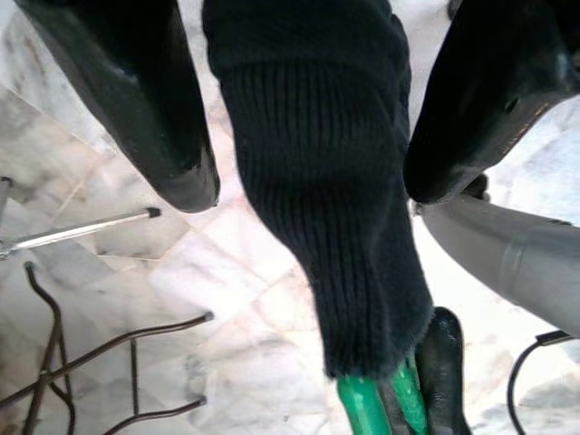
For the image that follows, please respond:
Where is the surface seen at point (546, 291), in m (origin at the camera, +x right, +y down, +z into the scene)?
(0.189, 0.050, 0.264)

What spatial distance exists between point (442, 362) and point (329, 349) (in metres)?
0.113

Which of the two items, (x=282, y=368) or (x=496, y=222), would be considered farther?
(x=282, y=368)

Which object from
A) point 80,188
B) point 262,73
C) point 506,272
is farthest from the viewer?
point 80,188

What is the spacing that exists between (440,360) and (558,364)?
3.757ft

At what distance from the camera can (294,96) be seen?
0.215ft

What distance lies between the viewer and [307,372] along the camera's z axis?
43.94 inches

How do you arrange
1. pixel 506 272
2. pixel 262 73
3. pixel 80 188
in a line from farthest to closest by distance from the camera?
pixel 80 188, pixel 506 272, pixel 262 73

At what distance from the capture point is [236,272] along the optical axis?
0.990 m

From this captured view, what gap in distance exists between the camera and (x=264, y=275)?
3.233ft

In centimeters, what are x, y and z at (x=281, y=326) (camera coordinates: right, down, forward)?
(-3.0, 30.1, 104.8)

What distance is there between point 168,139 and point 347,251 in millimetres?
38

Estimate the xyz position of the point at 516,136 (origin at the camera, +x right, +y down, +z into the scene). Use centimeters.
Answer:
(4.2, -1.6, 6.6)

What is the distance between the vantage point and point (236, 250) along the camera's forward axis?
3.162 ft

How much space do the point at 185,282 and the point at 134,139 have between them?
1013 millimetres

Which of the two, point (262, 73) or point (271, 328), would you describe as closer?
point (262, 73)

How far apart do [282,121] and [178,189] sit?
0.029 meters

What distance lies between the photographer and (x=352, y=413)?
0.263 ft

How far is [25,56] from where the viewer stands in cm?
83.0

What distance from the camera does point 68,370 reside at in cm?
86.7

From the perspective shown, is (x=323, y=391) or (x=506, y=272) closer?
(x=506, y=272)

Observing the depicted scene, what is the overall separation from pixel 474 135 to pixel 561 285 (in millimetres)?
248

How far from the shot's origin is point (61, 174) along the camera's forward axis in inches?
36.44
